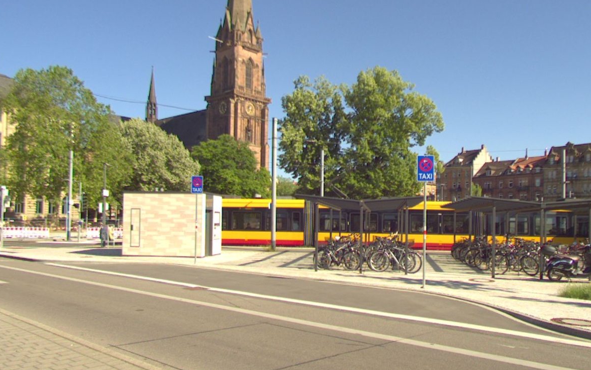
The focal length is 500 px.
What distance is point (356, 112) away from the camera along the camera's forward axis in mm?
63489

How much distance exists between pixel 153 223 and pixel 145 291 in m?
11.3

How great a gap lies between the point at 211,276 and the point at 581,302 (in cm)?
1000

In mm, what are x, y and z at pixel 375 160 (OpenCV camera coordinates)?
(10091, -2966, 62743)

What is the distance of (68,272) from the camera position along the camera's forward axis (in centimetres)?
1674

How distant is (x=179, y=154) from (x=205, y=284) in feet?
209

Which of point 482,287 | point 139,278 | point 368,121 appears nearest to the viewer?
point 482,287

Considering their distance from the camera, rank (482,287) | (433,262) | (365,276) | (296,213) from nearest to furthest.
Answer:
(482,287) → (365,276) → (433,262) → (296,213)

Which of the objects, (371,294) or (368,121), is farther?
(368,121)

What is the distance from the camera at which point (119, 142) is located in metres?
67.7

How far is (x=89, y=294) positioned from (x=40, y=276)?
4.93 metres

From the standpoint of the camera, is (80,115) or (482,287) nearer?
(482,287)

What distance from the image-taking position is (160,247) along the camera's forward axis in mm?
22567

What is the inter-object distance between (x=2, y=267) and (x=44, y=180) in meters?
57.7

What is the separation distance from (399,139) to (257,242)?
3026cm

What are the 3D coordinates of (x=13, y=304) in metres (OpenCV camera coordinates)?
(-5.06, 2.10, 9.30)

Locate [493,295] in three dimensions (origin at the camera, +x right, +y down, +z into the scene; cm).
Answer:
(450, 243, 1100)

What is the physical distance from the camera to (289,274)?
1594 centimetres

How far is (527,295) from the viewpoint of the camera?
37.4ft

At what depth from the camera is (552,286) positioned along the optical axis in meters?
14.0

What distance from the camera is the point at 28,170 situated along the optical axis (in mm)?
60629

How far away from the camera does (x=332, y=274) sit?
16411mm

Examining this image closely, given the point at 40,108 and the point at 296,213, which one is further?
the point at 40,108
